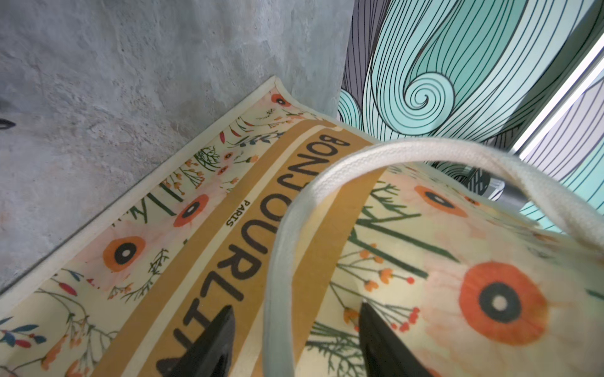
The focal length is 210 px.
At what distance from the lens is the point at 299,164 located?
17.0 cm

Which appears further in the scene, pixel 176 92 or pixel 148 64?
pixel 176 92

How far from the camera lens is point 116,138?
0.496 feet

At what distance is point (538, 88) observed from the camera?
0.380m

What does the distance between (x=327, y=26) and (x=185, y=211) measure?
0.361 m

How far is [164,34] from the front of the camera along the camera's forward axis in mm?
155

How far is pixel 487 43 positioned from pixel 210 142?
507mm

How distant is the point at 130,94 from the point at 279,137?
11.5 centimetres

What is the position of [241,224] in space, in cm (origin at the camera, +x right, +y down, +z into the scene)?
(-3.8, 2.0, 14.5)

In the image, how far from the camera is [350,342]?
0.069m

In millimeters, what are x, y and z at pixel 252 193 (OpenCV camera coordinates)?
(-34, 1, 160)

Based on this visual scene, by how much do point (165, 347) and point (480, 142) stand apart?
2.044ft

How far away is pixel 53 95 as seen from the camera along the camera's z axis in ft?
0.389

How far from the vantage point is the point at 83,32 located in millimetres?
120

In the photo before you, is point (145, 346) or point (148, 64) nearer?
point (145, 346)

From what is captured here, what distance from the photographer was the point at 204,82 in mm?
196

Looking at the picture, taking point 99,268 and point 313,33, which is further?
point 313,33

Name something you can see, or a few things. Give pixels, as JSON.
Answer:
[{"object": "white rope handle", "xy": [284, 228]}]
